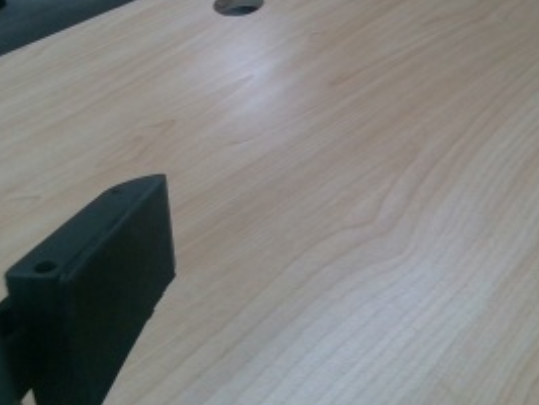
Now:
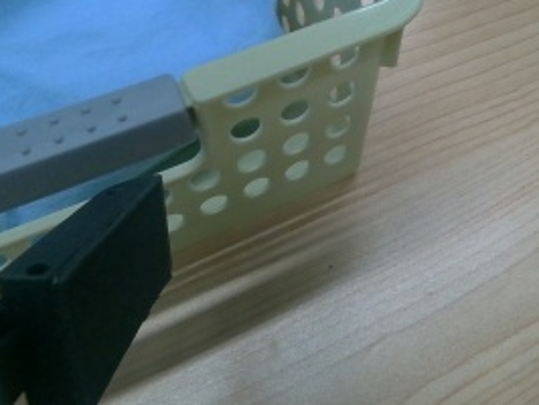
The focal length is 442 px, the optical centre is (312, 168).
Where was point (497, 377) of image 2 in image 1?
out of view
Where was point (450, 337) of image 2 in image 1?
out of view
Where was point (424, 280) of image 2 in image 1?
out of view
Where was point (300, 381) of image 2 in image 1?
out of view
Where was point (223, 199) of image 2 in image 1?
out of view
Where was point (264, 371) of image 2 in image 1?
out of view
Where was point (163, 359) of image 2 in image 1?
out of view
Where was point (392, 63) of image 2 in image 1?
out of view
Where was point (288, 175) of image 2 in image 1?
out of view
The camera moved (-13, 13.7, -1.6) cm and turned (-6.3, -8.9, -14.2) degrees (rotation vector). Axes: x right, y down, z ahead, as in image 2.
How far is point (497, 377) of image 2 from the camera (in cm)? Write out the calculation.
Same point in image 1: out of view, so can't triangulate
Estimated depth ≈ 13.4 cm
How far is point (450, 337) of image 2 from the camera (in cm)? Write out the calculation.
Same point in image 1: out of view, so can't triangulate
Estimated depth ≈ 14.2 cm
